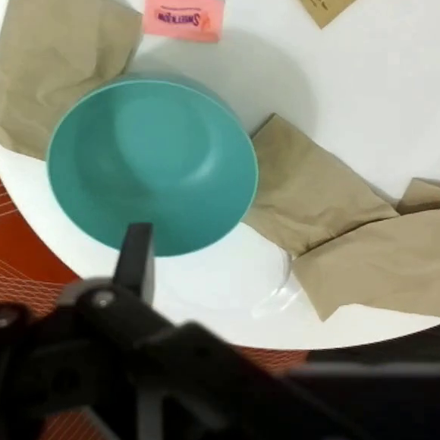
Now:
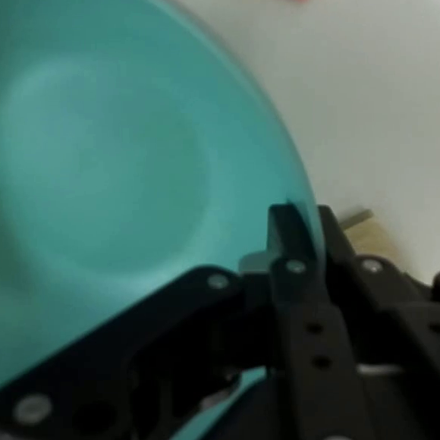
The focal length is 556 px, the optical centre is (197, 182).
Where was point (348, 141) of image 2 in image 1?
[254, 88]
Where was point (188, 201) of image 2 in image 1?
[198, 133]
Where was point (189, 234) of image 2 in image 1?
[203, 147]
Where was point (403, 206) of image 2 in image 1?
[286, 107]
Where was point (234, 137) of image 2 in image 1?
[207, 103]
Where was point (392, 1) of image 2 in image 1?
[250, 32]
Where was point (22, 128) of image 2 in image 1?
[122, 126]
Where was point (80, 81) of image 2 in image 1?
[140, 100]
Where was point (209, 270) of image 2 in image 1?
on the gripper
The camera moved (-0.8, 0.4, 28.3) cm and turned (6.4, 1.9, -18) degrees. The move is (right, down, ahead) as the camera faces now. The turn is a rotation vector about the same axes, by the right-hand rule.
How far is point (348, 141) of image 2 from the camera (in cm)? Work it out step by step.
Same point in image 1: (254, 88)
Lens distortion: small
Corrected for the turn = (254, 88) rotated by (-6.4, -1.9, 18) degrees = (251, 169)
Shift in x = 251 - 348 = -97 px
Pixels from centre = 251 - 197 = 54 px
Depth = (focal length × move right - pixels from centre × move ahead) / shift = (556 × (-0.8) - 54 × 28.3) / (-97) = (-444.8 - 1528.2) / (-97) = -1973 / (-97) = 20.3 cm
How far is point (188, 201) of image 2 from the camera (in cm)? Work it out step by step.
Same point in image 1: (198, 133)
Lens distortion: small
Corrected for the turn = (198, 133) rotated by (-6.4, -1.9, 18) degrees = (185, 194)
Shift in y = 194 - 201 = -7 px, too small to triangulate
Depth ≈ 20.8 cm
